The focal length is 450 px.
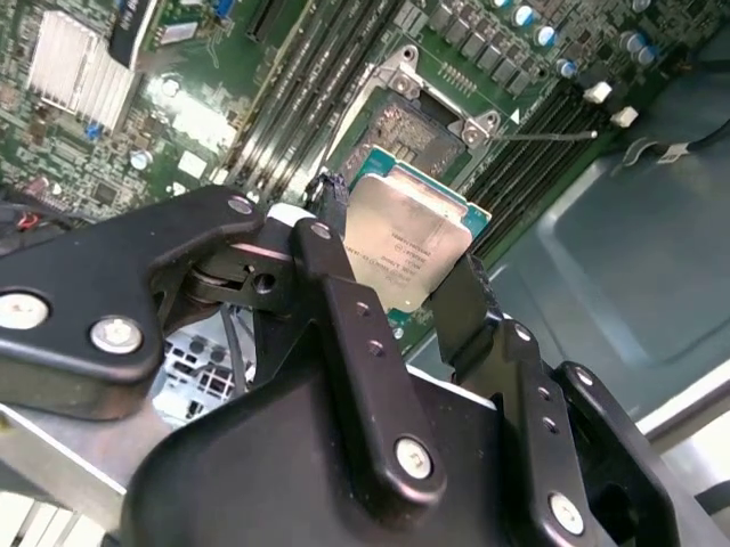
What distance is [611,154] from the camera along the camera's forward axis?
251 millimetres

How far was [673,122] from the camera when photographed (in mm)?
219

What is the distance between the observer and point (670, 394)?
14.6 centimetres

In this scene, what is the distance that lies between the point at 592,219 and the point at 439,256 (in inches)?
5.19

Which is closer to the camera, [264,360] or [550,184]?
[264,360]

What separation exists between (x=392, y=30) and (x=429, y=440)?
211mm

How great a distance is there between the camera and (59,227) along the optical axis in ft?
0.919

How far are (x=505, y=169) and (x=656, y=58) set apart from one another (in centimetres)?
9.0

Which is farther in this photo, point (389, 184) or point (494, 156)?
point (494, 156)

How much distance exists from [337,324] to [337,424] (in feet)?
0.059

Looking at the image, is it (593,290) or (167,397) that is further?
(167,397)

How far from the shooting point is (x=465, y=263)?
0.497ft

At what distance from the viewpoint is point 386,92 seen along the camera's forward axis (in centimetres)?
23.6

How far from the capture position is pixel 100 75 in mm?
224

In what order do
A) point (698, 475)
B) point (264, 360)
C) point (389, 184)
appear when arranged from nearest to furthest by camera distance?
point (264, 360)
point (389, 184)
point (698, 475)

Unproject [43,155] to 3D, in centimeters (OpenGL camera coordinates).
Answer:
(-18.2, 6.5, -25.5)

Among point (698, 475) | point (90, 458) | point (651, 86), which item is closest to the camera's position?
point (90, 458)

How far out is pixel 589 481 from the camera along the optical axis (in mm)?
101

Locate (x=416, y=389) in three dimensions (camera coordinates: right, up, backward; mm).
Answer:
(10, -23, -87)

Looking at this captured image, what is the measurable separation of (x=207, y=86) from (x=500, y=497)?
0.769ft

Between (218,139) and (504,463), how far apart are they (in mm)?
227

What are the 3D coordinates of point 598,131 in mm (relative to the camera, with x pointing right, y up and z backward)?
(128, 75, -244)

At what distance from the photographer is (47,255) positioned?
67 millimetres
